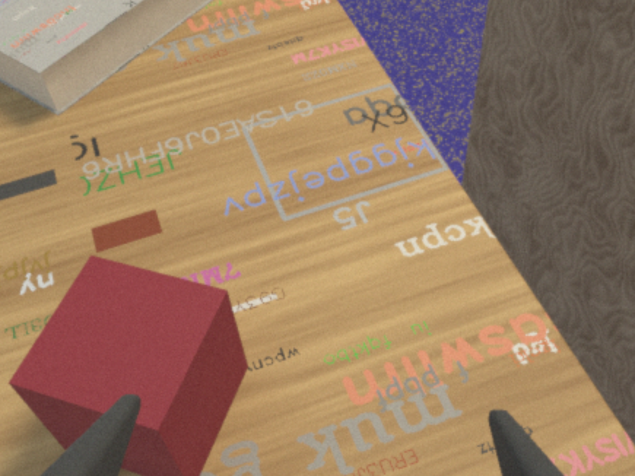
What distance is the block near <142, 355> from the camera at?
0.240 m

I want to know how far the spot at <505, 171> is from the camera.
1.101 m

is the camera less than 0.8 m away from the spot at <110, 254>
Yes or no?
Yes

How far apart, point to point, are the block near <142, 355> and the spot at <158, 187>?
0.140 m

